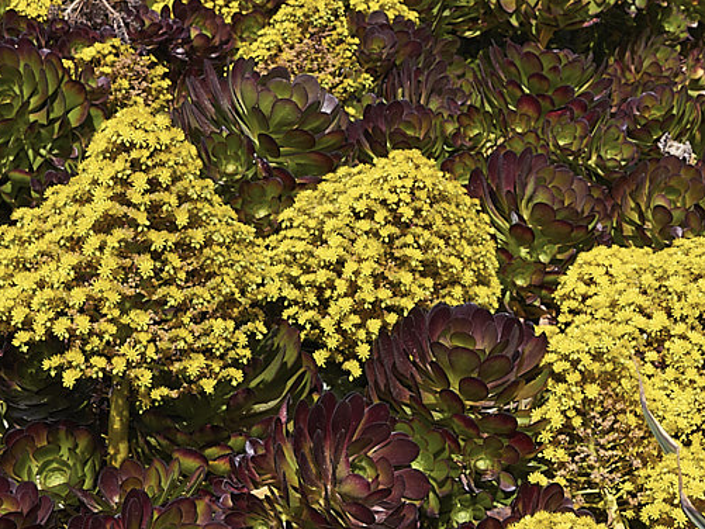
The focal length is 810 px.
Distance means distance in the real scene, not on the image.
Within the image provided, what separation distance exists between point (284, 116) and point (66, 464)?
44.6 inches

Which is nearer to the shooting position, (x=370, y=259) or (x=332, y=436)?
(x=332, y=436)

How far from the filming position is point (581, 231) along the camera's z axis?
2.29 metres

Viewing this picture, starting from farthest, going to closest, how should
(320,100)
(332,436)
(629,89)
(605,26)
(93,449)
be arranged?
1. (605,26)
2. (629,89)
3. (320,100)
4. (93,449)
5. (332,436)

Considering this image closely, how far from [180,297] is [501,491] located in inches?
33.0

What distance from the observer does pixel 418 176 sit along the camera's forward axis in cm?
196

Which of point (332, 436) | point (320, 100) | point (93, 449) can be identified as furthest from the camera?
point (320, 100)

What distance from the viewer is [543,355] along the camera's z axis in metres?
1.85

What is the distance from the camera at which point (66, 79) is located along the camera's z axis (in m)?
2.53

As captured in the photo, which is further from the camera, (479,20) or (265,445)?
(479,20)

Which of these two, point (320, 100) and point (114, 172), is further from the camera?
point (320, 100)

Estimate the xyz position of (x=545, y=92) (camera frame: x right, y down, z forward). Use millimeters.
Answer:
(697, -623, 2878)

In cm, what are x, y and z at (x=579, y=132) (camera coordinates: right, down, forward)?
(76, -44, 268)

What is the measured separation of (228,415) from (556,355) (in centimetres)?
78

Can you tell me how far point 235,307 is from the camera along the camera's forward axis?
5.94 feet

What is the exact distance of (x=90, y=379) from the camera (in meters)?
1.98

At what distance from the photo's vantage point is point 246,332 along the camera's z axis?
6.16ft

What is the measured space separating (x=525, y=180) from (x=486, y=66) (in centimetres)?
84

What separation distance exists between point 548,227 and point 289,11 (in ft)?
4.53

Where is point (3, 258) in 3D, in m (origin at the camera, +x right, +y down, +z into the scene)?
(-0.74, -0.01, 1.74)

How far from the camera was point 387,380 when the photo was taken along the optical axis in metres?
1.83

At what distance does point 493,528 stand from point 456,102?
64.7 inches

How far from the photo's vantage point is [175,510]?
151cm
